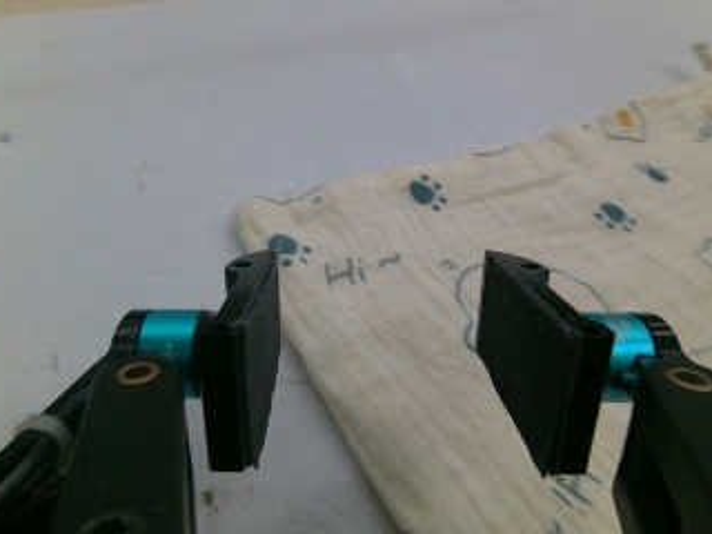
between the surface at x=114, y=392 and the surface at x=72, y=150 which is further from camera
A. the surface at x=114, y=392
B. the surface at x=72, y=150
B. the surface at x=72, y=150
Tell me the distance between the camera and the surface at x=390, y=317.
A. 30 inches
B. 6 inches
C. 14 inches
B. 6 inches
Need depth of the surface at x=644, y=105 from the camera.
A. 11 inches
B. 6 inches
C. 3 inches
A. 11 inches
